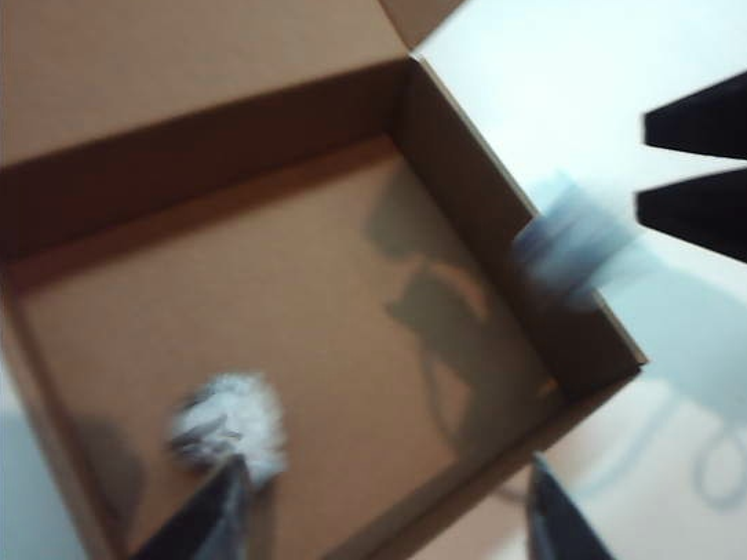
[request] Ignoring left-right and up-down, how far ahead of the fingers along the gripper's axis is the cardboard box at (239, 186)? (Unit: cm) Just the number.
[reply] 22.2
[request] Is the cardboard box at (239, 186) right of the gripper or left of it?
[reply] left
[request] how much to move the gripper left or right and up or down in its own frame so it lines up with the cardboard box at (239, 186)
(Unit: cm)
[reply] left: 9.9, down: 5.5
